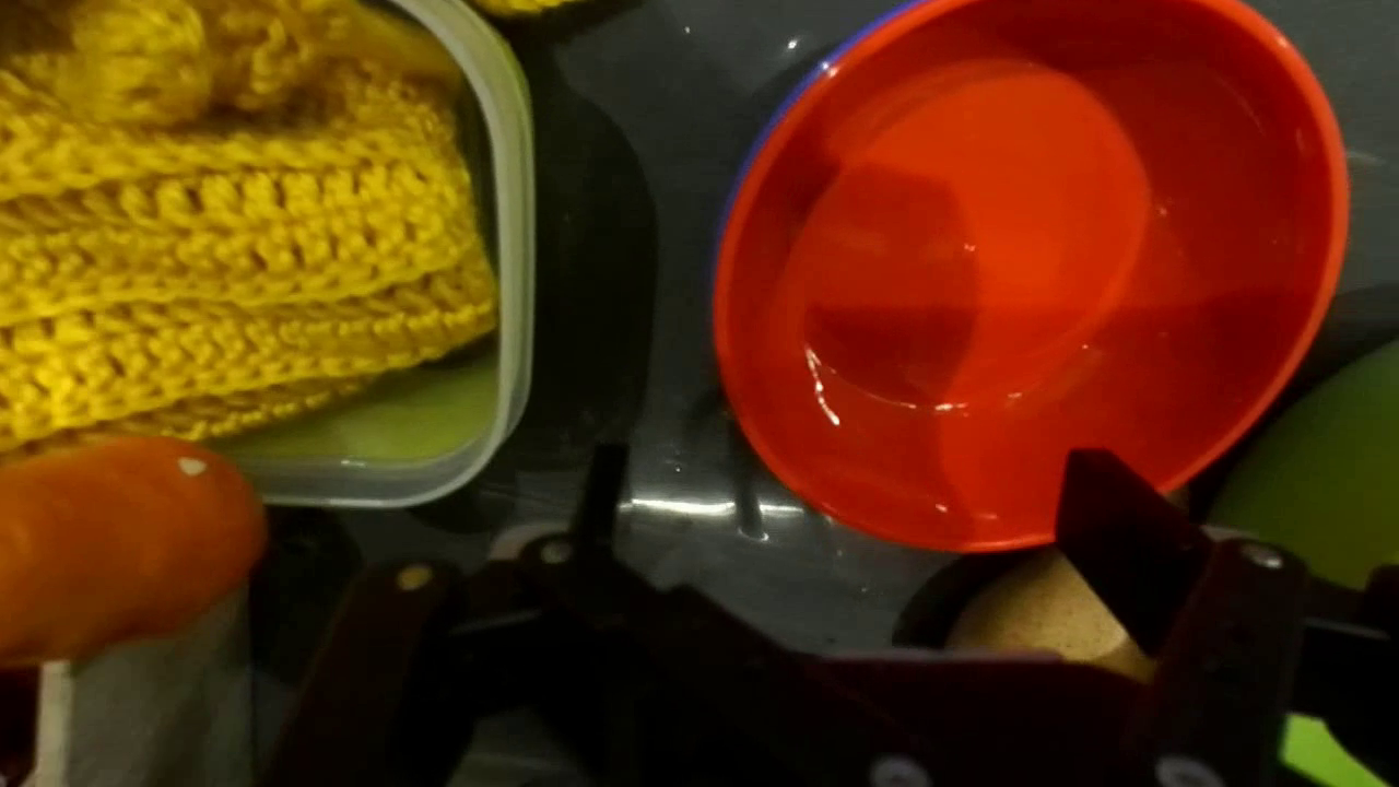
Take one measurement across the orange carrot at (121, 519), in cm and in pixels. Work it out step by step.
Real span ≈ 3.6 cm
Edges: (110, 437), (139, 637)
Span in pixels = √((139 − 110)² + (637 − 437)²) = 202 px
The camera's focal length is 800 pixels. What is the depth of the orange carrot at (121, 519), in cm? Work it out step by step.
Distance from the camera = focal length × real span / span in pixels = 800 × 3.6 / 202 = 14.3 cm
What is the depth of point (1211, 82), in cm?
18.0
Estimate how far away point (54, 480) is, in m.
0.130
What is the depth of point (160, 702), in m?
0.229
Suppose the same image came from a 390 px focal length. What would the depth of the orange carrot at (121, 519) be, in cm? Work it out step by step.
Distance from the camera = focal length × real span / span in pixels = 390 × 3.6 / 202 = 7.0 cm
